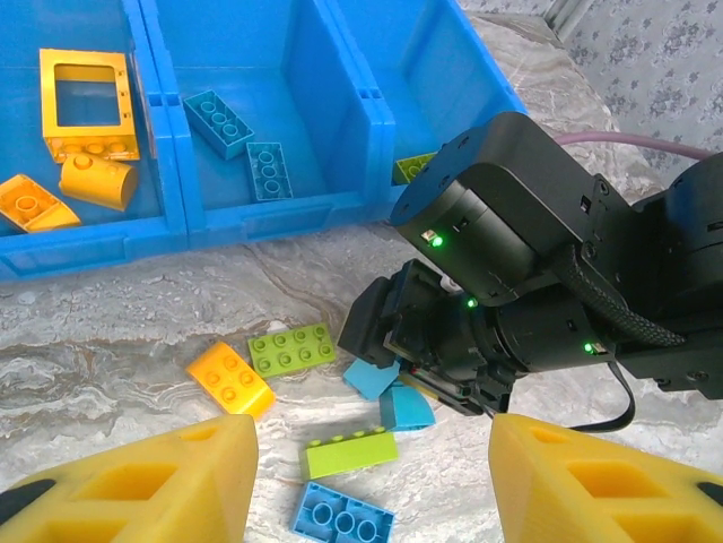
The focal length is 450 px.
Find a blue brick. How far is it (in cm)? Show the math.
Position in the image: (211, 118)
Endpoints: (191, 97), (245, 151)
Size in the image = √((245 − 191)² + (151 − 97)²) = 76 px
Actual size ≈ 7.1 cm
Distance = focal length × actual size ÷ size in the image = 450 × 7.1 ÷ 76 = 42.0 cm
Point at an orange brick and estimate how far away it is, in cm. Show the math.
Position in the image: (219, 370)
Endpoints: (204, 353), (261, 414)
Size in the image = √((261 − 204)² + (414 − 353)²) = 83 px
Actual size ≈ 6.0 cm
Distance = focal length × actual size ÷ size in the image = 450 × 6.0 ÷ 83 = 32.5 cm
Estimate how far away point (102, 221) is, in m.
0.35
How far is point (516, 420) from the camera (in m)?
0.08
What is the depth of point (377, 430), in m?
0.32
